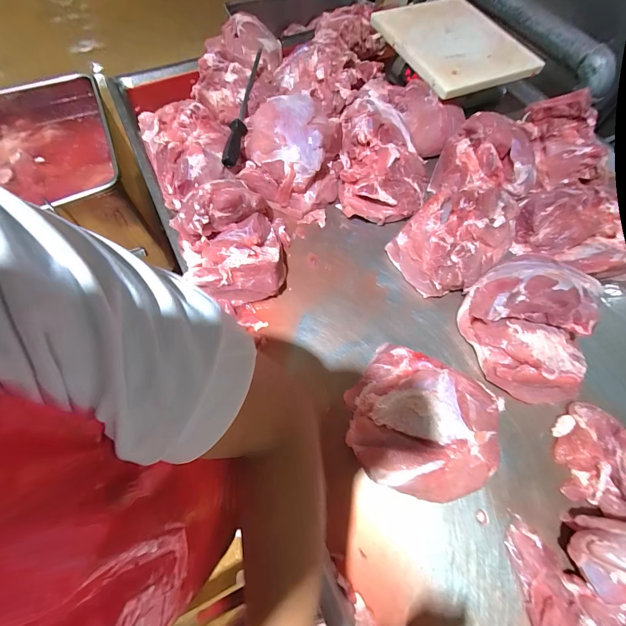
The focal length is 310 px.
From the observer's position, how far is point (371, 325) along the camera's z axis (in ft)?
2.020

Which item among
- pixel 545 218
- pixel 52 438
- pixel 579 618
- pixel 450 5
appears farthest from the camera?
pixel 450 5

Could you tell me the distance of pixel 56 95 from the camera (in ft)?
3.898

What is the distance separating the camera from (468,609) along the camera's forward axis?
0.436 m

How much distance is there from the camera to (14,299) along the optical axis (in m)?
0.121

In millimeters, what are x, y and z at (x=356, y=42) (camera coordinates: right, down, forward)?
(126, -787, 901)

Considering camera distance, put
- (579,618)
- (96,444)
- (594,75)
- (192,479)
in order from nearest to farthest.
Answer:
(96,444) → (192,479) → (579,618) → (594,75)

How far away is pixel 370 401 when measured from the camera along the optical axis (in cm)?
50.1

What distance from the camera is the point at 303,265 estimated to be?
2.209 feet

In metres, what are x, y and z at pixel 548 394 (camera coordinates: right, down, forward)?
(0.413, 0.143, 0.541)

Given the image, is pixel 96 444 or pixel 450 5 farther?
pixel 450 5

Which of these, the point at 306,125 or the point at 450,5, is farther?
the point at 450,5

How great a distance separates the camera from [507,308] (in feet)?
1.779

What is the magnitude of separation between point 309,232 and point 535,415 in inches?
22.20

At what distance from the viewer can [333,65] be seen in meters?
0.760

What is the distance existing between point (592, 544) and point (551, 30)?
1.797m

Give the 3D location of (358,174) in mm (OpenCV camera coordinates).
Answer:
(102, -311, 694)

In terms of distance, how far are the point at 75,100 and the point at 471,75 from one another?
1.391 meters

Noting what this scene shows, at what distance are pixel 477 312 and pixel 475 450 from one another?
255mm

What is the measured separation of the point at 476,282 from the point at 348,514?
0.475m

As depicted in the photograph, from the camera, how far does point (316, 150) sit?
0.639 meters

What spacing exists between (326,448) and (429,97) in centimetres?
81.1

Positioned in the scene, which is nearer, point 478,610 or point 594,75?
point 478,610
